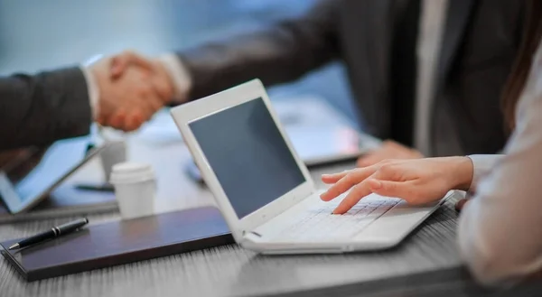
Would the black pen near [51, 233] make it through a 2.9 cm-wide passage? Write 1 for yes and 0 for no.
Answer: 1
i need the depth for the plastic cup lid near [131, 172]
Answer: The plastic cup lid near [131, 172] sits about 178 cm away.
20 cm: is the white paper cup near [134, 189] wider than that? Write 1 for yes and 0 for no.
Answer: 0
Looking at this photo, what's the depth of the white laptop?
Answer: Its depth is about 167 cm.
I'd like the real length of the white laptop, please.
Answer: About 37 cm, I think.
